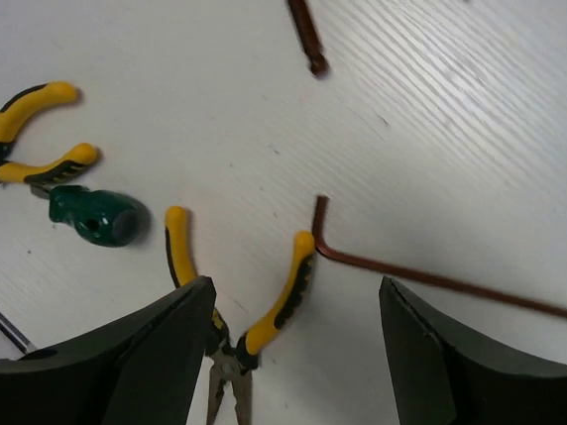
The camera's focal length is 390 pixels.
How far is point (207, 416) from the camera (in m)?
0.27
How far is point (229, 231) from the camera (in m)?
0.24
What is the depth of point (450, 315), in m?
0.21
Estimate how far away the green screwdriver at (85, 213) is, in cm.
23.2
